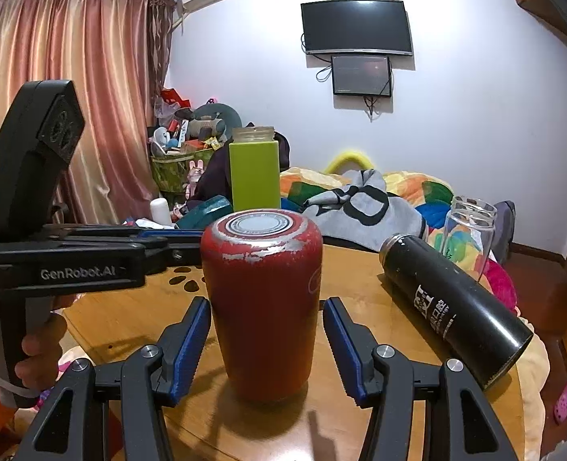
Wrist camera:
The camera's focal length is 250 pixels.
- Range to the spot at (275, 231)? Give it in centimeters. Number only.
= 11.0
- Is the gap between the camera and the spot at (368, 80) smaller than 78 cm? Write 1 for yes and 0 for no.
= 0
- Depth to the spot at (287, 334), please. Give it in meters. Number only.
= 0.111
